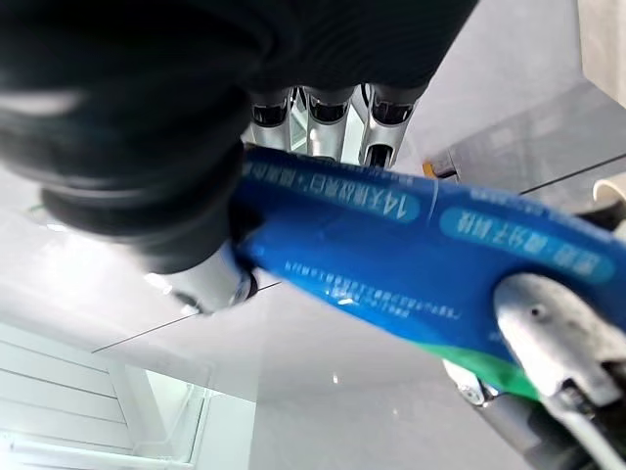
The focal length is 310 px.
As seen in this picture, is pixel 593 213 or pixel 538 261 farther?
pixel 593 213

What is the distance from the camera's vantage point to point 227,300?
0.111 meters

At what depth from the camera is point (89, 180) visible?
0.184ft

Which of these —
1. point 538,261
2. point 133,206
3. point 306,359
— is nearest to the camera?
point 133,206

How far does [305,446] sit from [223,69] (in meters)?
1.813

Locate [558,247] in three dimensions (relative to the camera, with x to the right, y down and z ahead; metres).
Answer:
(0.071, -0.001, 0.085)

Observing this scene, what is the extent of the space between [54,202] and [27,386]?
7.203ft

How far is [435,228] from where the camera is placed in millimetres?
95

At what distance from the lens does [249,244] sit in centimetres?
11.1

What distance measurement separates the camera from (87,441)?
1809 millimetres

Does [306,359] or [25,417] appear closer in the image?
[306,359]

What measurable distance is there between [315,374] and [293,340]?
1.227 feet

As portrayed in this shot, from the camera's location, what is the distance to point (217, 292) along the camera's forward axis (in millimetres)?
104

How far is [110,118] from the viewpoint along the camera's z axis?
4.9cm

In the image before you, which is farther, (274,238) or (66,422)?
(66,422)

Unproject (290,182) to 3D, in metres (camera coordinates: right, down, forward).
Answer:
(-0.003, -0.023, 0.108)

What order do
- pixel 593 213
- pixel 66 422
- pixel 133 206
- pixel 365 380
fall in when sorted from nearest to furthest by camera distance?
pixel 133 206 < pixel 593 213 < pixel 365 380 < pixel 66 422

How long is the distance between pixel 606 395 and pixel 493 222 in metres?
0.049

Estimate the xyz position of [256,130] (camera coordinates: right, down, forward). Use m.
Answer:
(-0.022, -0.062, 0.163)

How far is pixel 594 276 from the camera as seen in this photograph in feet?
0.269

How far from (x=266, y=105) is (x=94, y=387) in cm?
239.1

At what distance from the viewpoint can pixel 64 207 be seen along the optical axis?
2.55 inches

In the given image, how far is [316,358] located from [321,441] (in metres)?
0.535
